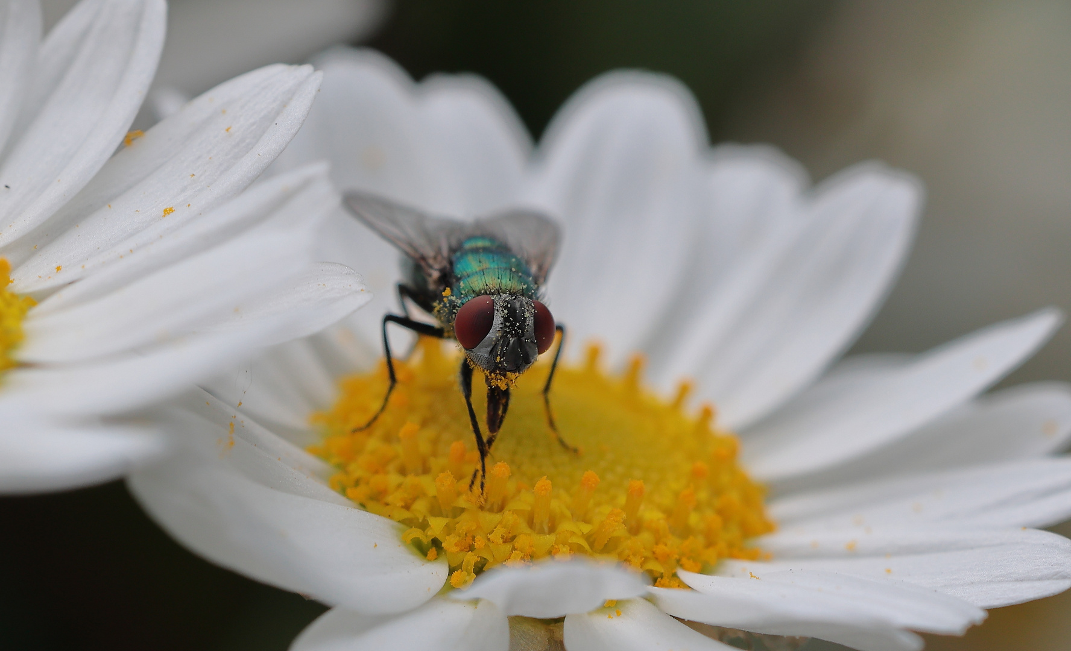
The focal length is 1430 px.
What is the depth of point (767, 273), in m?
0.063
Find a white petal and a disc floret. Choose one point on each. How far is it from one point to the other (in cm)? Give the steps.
White petal: pixel (815, 605), depth: about 4.0 cm
Disc floret: pixel (537, 481), depth: about 4.8 cm
Difference across the image: about 0.8 cm
Depth difference = 4.8 - 4.0 = 0.8 cm
Total distance = sqrt(difference across the image^2 + depth difference^2) = sqrt(0.8^2 + 0.8^2) = 1.1 cm
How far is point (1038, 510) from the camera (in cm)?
4.9
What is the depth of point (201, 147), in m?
0.044
